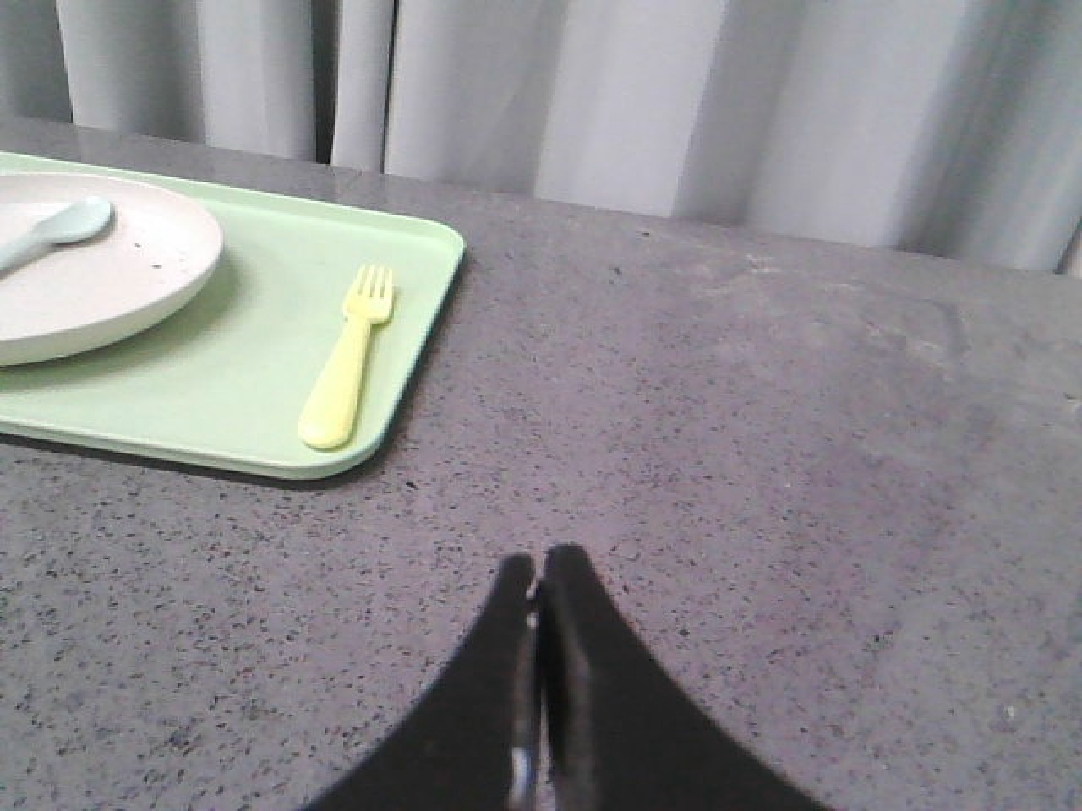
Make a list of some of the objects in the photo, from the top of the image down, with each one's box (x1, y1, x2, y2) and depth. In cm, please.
1. green tray: [0, 152, 465, 480], 39.2 cm
2. white plate: [0, 174, 223, 367], 48.9 cm
3. light blue spoon: [0, 196, 113, 272], 48.8 cm
4. yellow fork: [298, 265, 394, 449], 36.7 cm

